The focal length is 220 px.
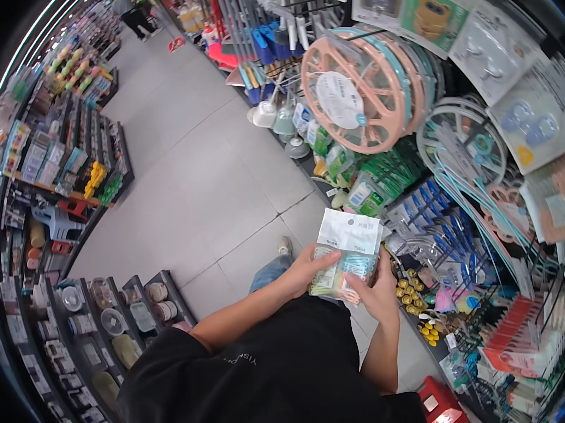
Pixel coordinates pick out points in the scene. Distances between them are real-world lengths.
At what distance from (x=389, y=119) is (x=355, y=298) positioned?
1.234 feet

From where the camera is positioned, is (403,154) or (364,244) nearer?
(364,244)

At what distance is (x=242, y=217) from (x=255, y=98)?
0.904 metres

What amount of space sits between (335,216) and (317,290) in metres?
0.140

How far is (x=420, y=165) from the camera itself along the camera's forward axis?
2.392 ft

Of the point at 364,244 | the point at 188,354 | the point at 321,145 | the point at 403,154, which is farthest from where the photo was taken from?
the point at 321,145

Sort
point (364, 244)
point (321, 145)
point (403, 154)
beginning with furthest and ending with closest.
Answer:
point (321, 145) > point (403, 154) > point (364, 244)

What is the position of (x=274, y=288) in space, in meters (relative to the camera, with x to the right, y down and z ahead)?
(-0.016, 0.137, 0.371)

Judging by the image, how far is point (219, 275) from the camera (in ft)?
5.168

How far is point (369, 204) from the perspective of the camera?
80.0cm

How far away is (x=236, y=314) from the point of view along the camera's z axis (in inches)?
14.46

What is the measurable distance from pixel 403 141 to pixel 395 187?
9.54 inches

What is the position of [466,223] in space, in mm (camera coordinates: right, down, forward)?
(699, 45, 604)

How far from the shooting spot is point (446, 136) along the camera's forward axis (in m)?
0.242

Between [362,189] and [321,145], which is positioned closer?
[362,189]

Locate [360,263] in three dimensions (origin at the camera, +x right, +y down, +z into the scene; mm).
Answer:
(132, 90, 347)

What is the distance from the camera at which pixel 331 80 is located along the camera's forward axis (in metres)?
0.464

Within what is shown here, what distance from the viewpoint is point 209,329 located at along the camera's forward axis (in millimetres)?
366

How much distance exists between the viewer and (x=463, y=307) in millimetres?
645

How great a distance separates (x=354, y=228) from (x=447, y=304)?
30.70 inches

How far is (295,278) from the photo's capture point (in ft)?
1.186

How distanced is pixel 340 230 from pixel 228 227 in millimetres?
1473

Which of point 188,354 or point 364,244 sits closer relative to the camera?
point 188,354
